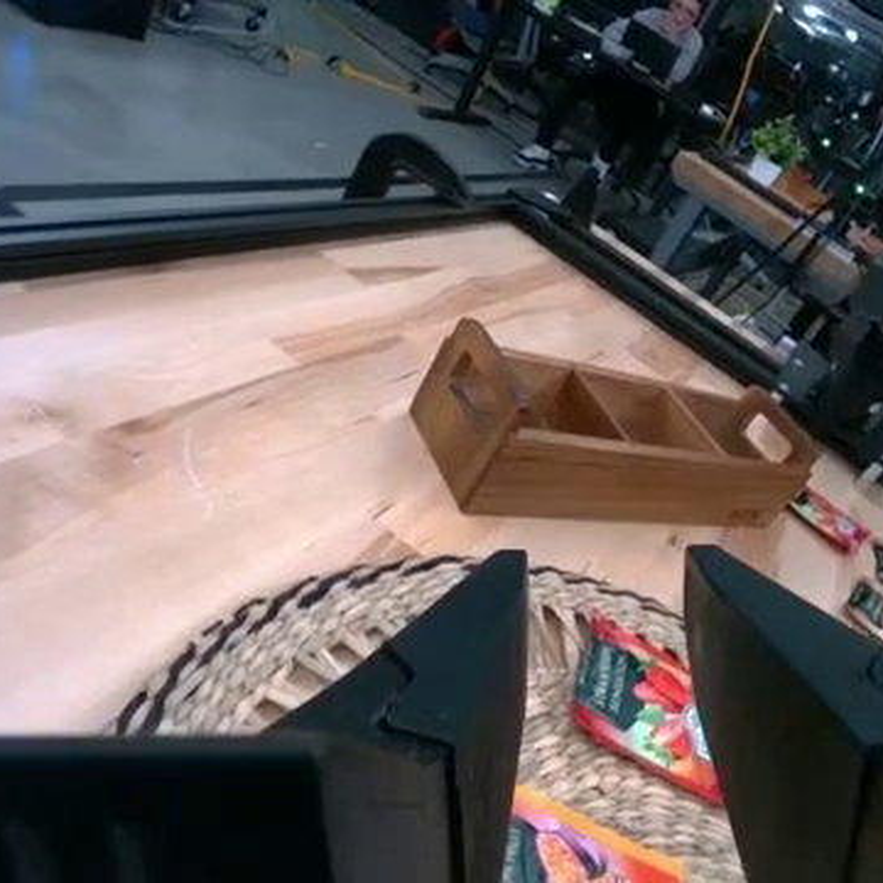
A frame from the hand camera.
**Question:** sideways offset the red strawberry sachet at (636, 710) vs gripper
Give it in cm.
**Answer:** 2.7 cm to the right

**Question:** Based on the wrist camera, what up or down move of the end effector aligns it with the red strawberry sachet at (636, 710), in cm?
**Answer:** 14.6 cm down

